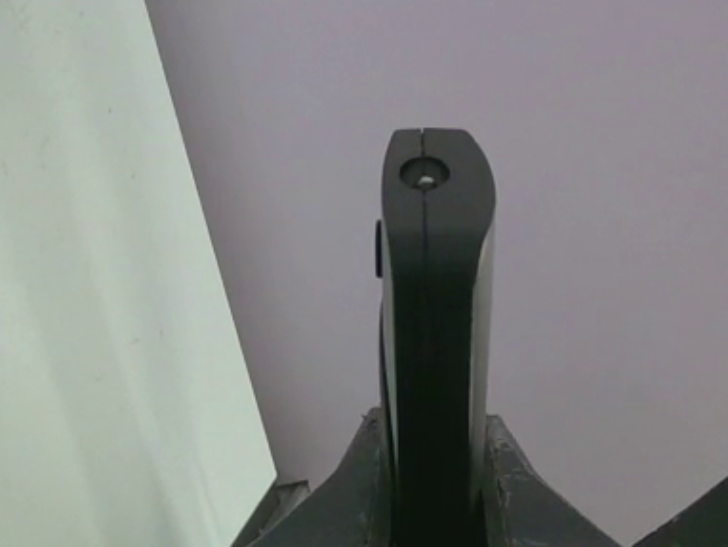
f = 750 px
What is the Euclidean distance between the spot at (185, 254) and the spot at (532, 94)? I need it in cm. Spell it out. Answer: Thirty-five centimetres
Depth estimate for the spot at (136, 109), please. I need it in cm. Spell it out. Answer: Sixty-two centimetres
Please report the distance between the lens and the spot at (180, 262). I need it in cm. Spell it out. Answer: Sixty-three centimetres
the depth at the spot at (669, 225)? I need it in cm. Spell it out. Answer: Seventy centimetres
